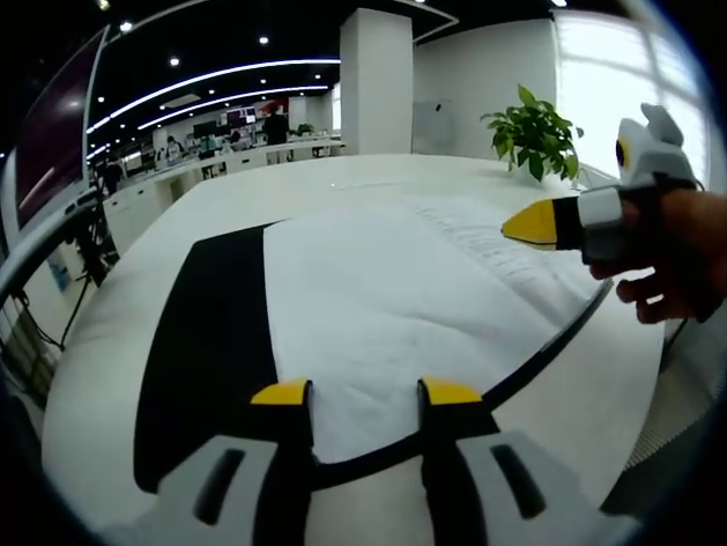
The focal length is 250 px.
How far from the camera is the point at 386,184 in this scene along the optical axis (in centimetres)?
50.3

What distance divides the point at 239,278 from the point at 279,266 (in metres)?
0.041

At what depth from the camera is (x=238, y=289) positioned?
19.7 centimetres

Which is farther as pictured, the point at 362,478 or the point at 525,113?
the point at 525,113

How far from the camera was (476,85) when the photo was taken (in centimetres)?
210.7

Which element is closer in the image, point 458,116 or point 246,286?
point 246,286

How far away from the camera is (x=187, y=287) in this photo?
20.0 centimetres

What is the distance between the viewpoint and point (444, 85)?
255.0 centimetres

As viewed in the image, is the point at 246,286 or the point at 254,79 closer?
the point at 246,286

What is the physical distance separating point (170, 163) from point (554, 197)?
6140 millimetres

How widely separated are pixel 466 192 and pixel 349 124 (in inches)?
106.56

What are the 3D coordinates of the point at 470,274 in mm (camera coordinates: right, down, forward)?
(93, 2, 196)

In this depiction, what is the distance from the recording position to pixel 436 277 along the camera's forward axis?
19.7 cm

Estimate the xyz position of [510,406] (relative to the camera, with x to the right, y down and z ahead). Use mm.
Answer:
(82, 75, 103)

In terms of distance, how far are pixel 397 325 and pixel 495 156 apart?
2981mm

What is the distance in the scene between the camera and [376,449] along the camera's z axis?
91mm

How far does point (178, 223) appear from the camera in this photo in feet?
1.221
